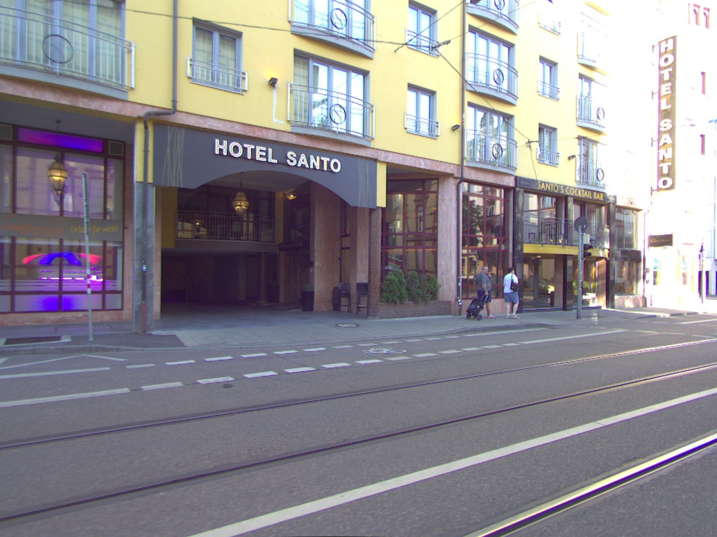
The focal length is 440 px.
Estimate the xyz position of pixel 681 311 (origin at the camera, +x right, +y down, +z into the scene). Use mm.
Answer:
(14910, 1915, 21200)

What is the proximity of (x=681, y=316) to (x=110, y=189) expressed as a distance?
2187 centimetres

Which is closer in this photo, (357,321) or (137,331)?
(137,331)

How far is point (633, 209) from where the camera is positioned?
79.0 ft

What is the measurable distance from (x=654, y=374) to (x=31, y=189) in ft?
48.2

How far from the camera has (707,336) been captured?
1233 cm

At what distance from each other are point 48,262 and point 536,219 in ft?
60.6

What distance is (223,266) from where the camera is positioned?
23.9 meters

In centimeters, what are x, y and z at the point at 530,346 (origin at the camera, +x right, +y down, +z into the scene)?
(399, 174, 1045)

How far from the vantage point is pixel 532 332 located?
13.1 m

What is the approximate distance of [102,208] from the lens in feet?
40.5

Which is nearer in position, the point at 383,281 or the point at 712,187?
the point at 383,281

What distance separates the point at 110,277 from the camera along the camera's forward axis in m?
14.9

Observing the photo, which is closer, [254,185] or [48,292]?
[48,292]

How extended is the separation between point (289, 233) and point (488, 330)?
10134 mm

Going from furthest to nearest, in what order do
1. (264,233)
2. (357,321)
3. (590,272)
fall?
(590,272) → (264,233) → (357,321)

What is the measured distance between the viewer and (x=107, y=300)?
12351mm

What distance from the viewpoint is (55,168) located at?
10631 mm

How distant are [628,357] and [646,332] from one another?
16.8 ft

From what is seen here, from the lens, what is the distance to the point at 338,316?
15.5 metres

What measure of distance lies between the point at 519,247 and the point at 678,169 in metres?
15.8

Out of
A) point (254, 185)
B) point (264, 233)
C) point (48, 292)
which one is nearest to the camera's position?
point (48, 292)

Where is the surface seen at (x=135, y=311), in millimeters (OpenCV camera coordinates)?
(-5342, 986, 10286)
